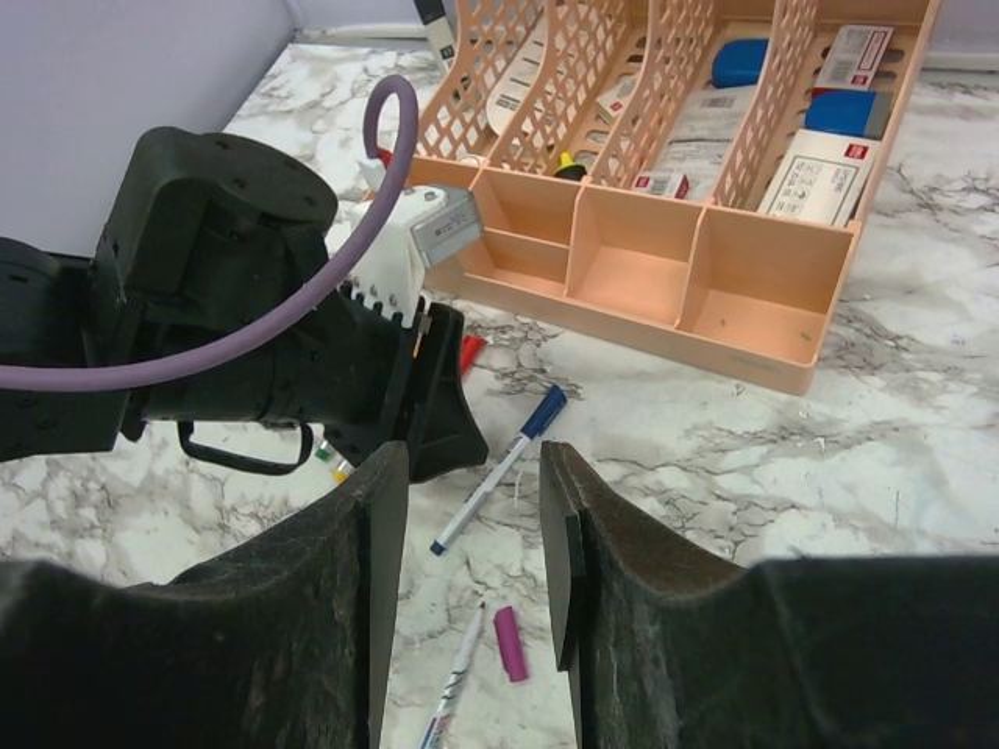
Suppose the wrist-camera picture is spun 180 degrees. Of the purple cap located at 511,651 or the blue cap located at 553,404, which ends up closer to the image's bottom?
the blue cap

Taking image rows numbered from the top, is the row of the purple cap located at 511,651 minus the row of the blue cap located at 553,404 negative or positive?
positive

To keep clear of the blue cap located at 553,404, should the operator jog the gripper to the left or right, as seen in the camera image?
left

